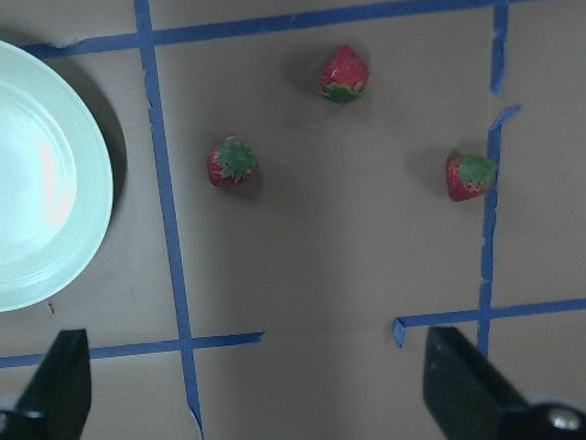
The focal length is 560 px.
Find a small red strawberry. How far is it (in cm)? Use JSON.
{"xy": [345, 75], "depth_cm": 35.5}
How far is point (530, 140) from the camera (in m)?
0.399
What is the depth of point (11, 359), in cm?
45.1
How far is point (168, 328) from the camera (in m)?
0.444
